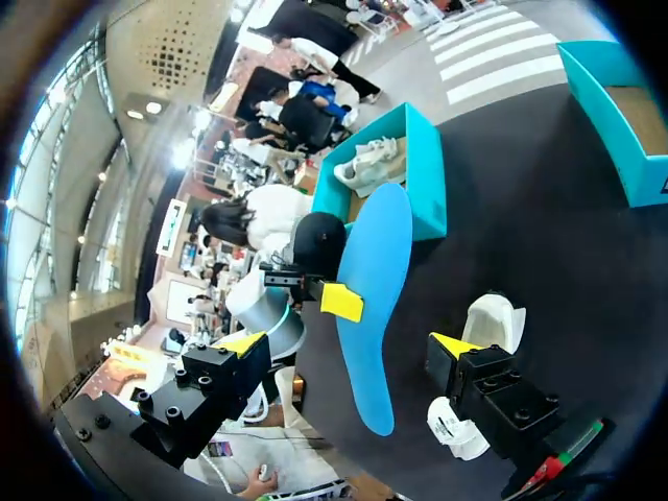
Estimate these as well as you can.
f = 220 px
Identify the one closer to the camera: the spot at pixel x=517, y=138 or the spot at pixel x=439, y=159.
the spot at pixel x=517, y=138

between the spot at pixel x=365, y=373 and the spot at pixel x=206, y=228 which is further from camera
the spot at pixel x=206, y=228

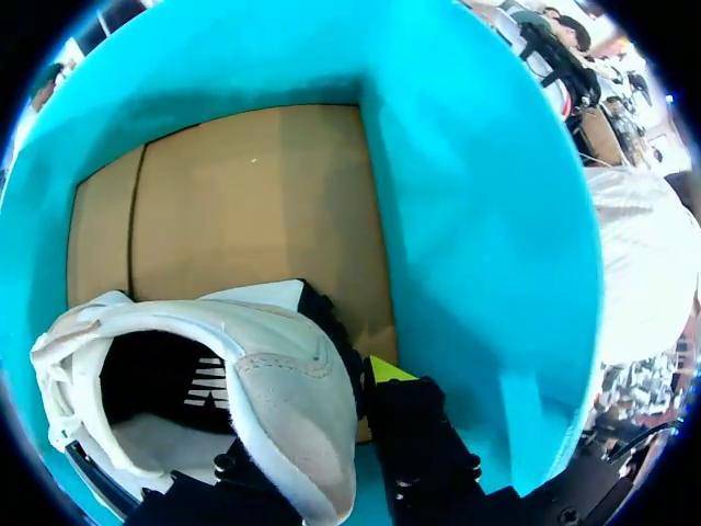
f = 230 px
Identify the one closer to the camera: the spot at pixel x=475, y=300 or the spot at pixel x=421, y=278.
the spot at pixel x=475, y=300

between the spot at pixel x=434, y=183 and the spot at pixel x=183, y=261 which is further from camera
the spot at pixel x=183, y=261

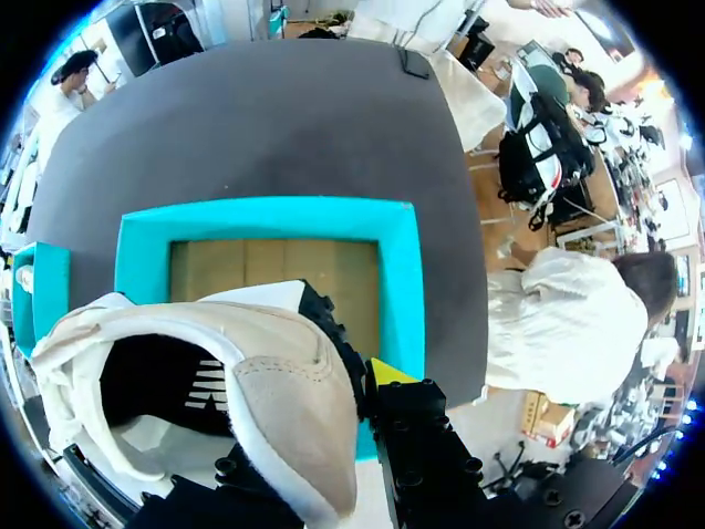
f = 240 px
Identify the one closer to the camera: the spot at pixel x=297, y=82 or the spot at pixel x=291, y=199.
the spot at pixel x=291, y=199

between the spot at pixel x=334, y=85 and the spot at pixel x=332, y=290 which is further from camera
the spot at pixel x=334, y=85

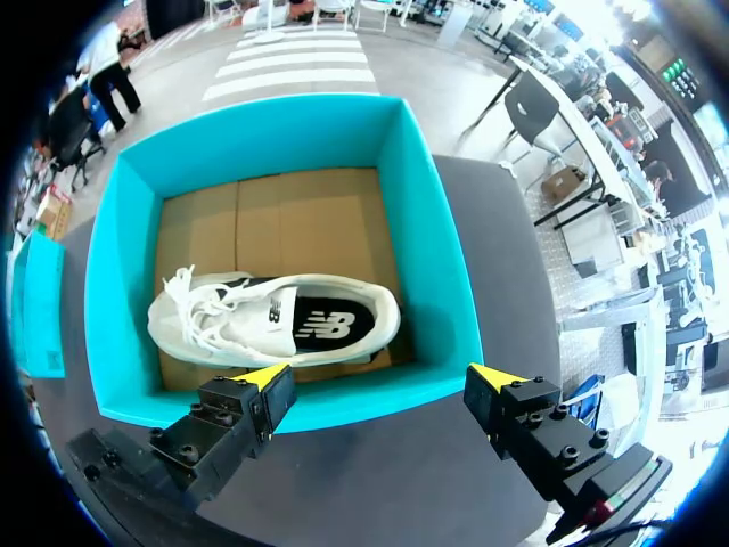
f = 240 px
Identify the one closer to the camera: the spot at pixel x=330, y=79 or the spot at pixel x=211, y=274.
the spot at pixel x=211, y=274

between the spot at pixel x=467, y=89 and the spot at pixel x=517, y=334 which is further from camera
the spot at pixel x=467, y=89

